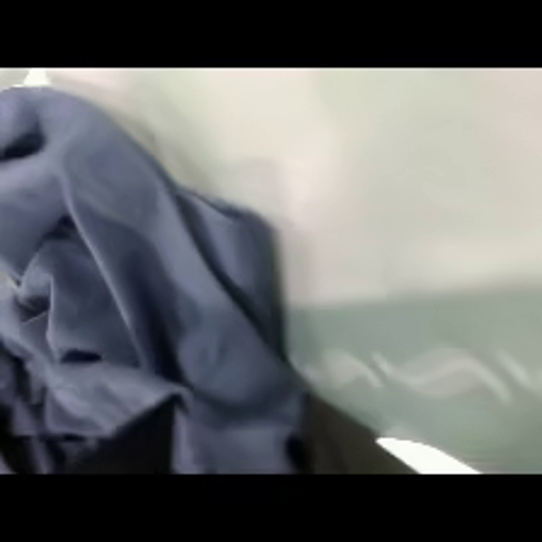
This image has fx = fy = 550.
Of the surface at <502, 398> and the surface at <361, 410>, which is a longer way from the camera? Use a full sentence.

In terms of distance to the camera, between the surface at <502, 398> and the surface at <361, 410> the larger belongs to the surface at <361, 410>.

Estimate the camera's range to the surface at <395, 156>. (in cm) Use a full sentence.

The surface at <395, 156> has a depth from the camera of 12.2 cm.

Check if the surface at <252, 250> is closer to camera than the surface at <480, 117>. (Y/N)

N

In terms of depth, which comes first from the camera: the surface at <327, 330> or the surface at <347, 100>? Use a full sentence.

From the camera's viewpoint, the closer of the surface at <327, 330> and the surface at <347, 100> is the surface at <347, 100>.

How far is it from the surface at <395, 156> over to the surface at <502, 398> in cm? Use a full sentence.

The actual distance between the surface at <395, 156> and the surface at <502, 398> is close to 5.9 cm.

I'd like to know the distance between the surface at <361, 410> and the surface at <480, 117>. (in cm) Use a full sentence.

The segment joining the surface at <361, 410> and the surface at <480, 117> has a length of 8.9 cm.

Taking depth into account, what's the distance between the surface at <347, 100> and the surface at <252, 250> in cm? Use a full sentence.

Going straight from the surface at <347, 100> to the surface at <252, 250> covers 5.6 cm.

